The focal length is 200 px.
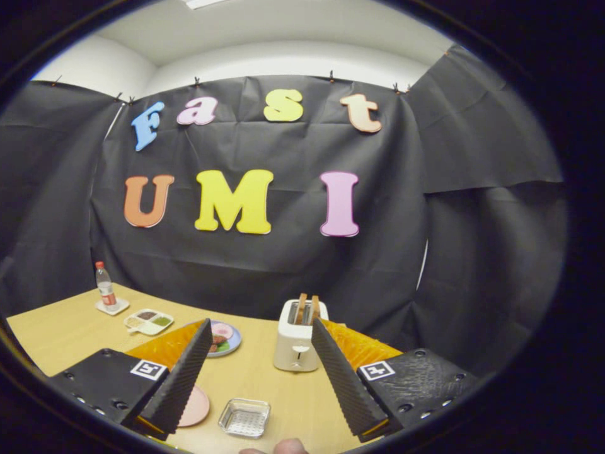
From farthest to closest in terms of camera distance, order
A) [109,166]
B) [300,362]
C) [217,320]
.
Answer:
1. [109,166]
2. [217,320]
3. [300,362]

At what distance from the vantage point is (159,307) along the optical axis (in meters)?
0.587

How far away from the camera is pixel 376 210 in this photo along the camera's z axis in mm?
884

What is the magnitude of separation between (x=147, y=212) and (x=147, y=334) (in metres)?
0.693

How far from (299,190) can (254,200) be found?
20.1cm

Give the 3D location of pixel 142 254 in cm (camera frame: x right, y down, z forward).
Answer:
(-78.4, 15.6, 77.1)

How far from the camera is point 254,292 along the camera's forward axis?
0.822m

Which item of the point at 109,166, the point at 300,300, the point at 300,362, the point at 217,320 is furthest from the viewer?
the point at 109,166

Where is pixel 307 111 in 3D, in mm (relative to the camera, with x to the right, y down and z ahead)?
(51, -676, 880)

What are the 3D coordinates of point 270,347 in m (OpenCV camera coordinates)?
(-0.080, 0.411, 0.496)

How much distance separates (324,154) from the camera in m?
0.886

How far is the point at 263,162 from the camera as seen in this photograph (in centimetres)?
86.1

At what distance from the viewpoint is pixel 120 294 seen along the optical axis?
1.847 ft

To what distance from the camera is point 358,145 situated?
0.890 m

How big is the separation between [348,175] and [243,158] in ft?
1.587

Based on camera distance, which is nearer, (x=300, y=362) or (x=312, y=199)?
(x=300, y=362)

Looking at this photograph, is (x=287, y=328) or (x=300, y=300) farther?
(x=300, y=300)

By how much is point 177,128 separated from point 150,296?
98.5 centimetres

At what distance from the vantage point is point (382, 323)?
83.3cm

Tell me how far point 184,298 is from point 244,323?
384mm

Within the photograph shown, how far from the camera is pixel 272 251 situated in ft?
2.771

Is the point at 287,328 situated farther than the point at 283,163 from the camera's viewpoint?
No

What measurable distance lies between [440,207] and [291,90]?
999 millimetres
